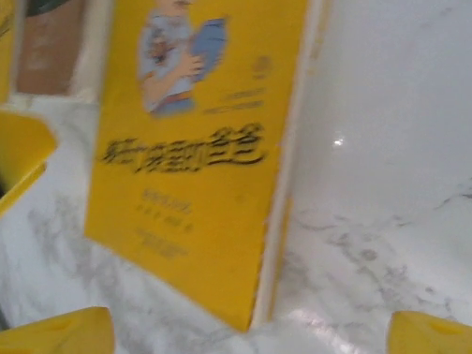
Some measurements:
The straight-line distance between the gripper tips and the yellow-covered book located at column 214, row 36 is 5.0 inches.
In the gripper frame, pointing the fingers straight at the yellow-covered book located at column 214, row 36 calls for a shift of 0.7 inches left and 2.5 inches up.
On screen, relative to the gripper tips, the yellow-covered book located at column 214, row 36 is higher.
